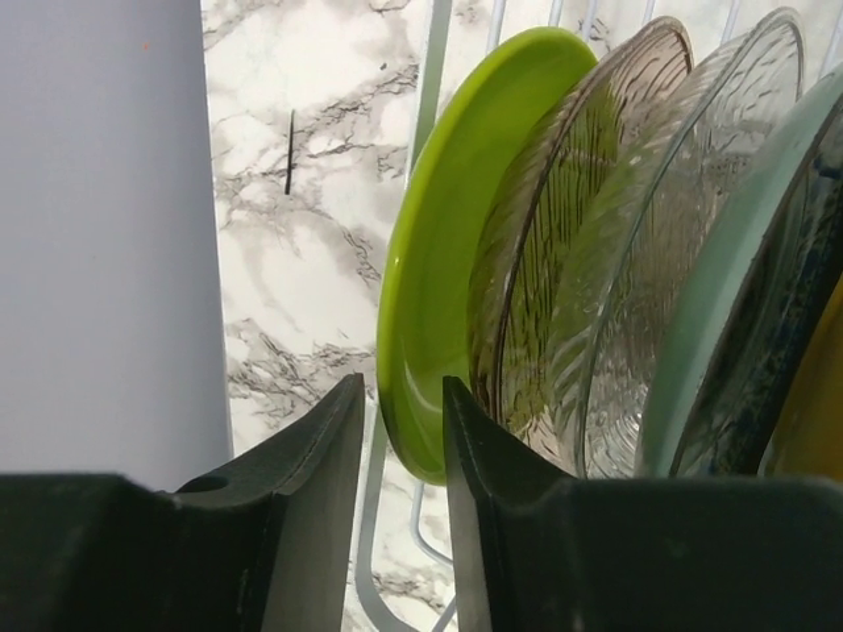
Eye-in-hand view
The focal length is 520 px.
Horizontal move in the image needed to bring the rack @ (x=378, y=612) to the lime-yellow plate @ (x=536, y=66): right.
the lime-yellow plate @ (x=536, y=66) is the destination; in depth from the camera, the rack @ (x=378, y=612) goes closer
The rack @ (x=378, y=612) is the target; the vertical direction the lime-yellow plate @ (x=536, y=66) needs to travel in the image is down.
